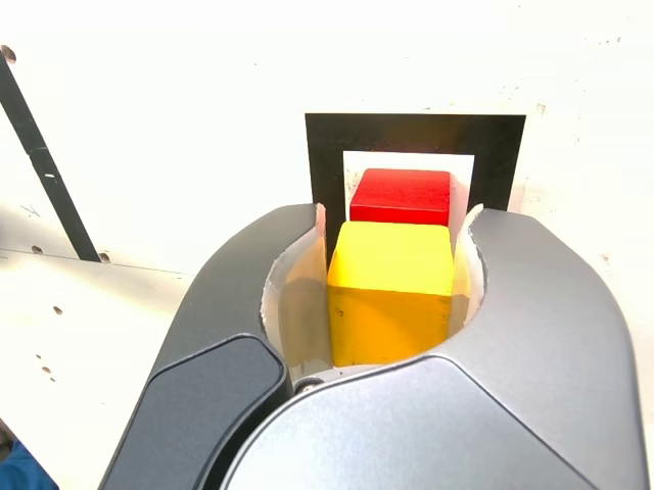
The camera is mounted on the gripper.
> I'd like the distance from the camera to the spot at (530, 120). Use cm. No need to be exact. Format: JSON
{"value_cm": 17}
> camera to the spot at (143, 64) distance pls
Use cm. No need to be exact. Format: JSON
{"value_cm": 20}
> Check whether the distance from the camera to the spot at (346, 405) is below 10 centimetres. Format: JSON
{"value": true}
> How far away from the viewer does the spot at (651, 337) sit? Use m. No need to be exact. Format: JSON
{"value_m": 0.21}
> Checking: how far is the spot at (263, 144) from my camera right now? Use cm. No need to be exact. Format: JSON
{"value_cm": 21}
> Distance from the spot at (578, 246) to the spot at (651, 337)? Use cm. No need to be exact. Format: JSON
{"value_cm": 7}
